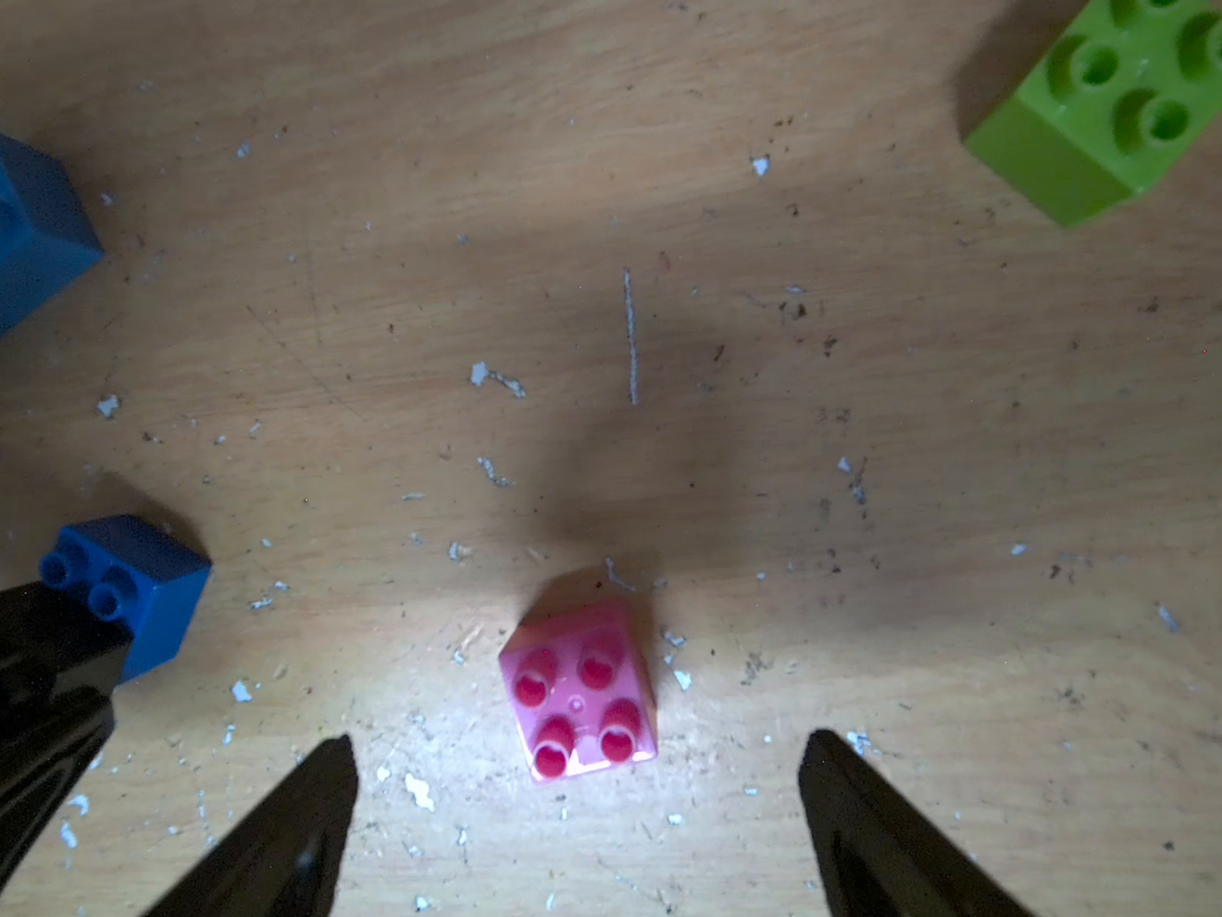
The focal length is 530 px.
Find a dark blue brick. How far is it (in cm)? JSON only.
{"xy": [115, 564], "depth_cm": 14.0}
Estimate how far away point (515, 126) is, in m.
0.139
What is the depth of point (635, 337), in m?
0.137
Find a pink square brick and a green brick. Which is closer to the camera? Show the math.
Pink square brick: at (573, 661), depth ≈ 12.4 cm
Green brick: at (1145, 66), depth ≈ 10.2 cm
Comparison: 10.2 < 12.4
Answer: green brick
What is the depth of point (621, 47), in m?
0.135
